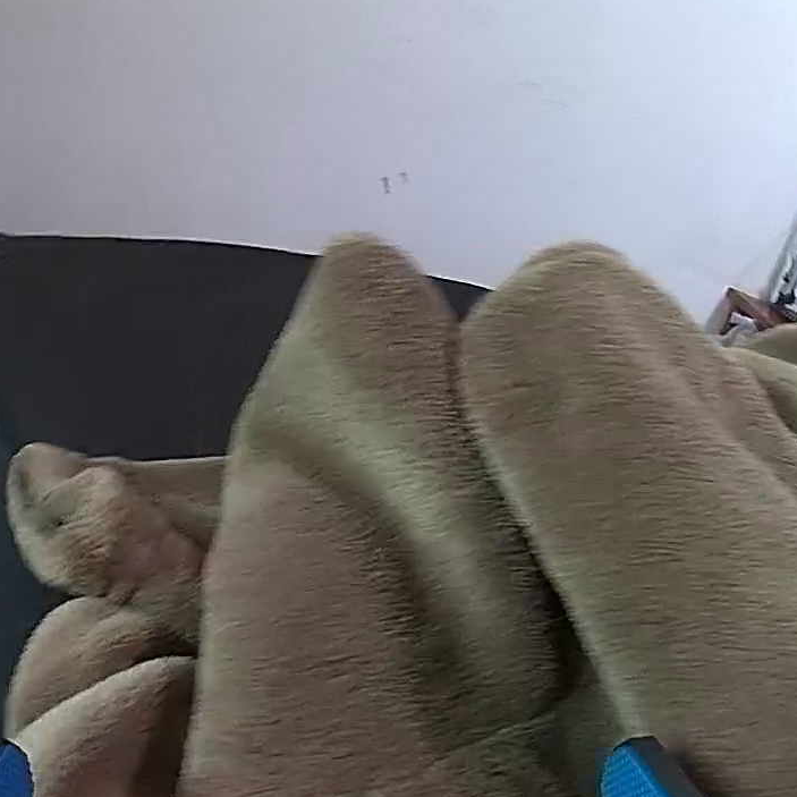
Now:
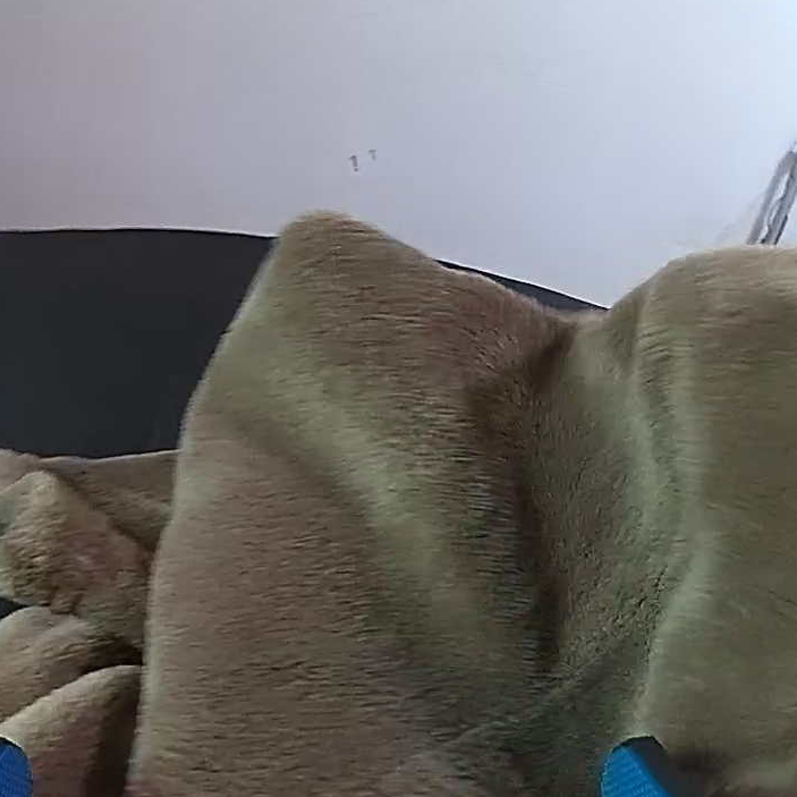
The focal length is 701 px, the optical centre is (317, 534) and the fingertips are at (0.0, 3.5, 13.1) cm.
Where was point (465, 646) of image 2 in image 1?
[496, 655]
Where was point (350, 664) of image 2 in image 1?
[396, 662]
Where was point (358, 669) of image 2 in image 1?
[403, 667]
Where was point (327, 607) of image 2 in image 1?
[374, 607]
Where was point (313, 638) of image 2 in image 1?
[362, 635]
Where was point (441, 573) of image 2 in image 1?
[474, 586]
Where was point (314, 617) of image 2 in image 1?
[363, 615]
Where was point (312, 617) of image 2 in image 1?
[361, 615]
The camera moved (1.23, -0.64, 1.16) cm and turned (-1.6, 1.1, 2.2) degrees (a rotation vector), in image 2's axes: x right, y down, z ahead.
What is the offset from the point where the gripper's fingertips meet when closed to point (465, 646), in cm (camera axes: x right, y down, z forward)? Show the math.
Same point in image 1: (496, 655)
Lens distortion: too large to triangulate
Depth by eye: about 13.2 cm
Right of the camera = (x - centre x) * depth / focal length = (465 - 317) * 13.2 / 701 = 2.8 cm
Down from the camera = (y - centre y) * depth / focal length = (646 - 534) * 13.2 / 701 = 2.1 cm
From the fingertips = (right, down, depth) - fingertips = (2.8, 2.1, 13.2) - (0.0, 3.5, 13.1) = (2.8, -1.4, 0.1) cm
Between the fingers? maybe
